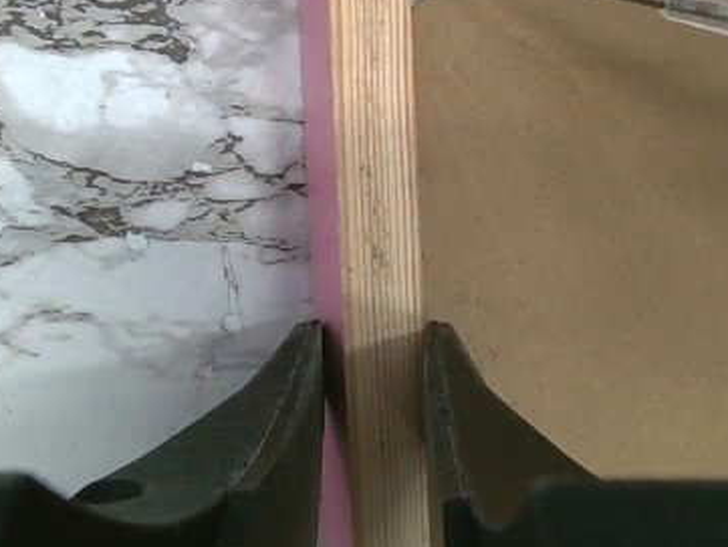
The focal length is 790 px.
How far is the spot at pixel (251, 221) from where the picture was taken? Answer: Approx. 5.9 in
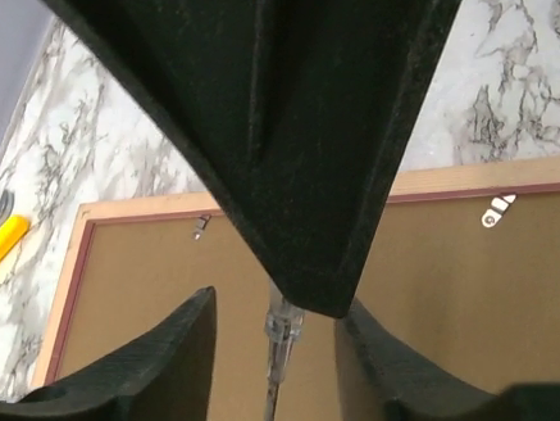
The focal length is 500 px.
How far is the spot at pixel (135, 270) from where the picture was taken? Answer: Approx. 15.0 in
